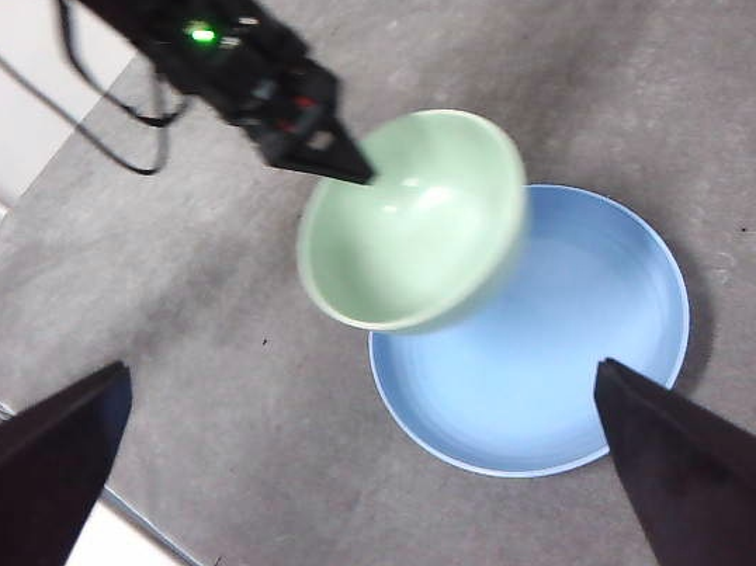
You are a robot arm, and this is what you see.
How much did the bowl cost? Can't tell from the photo.
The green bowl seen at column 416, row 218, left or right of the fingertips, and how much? 35 mm to the right
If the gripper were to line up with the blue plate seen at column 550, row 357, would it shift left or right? Right
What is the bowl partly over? The green bowl is partly over the blue plate.
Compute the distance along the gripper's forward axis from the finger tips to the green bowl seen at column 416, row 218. 286 mm
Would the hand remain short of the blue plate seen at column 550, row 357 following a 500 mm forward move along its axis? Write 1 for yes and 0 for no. 0
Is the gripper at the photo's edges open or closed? It is open, with its two jaws wide apart.
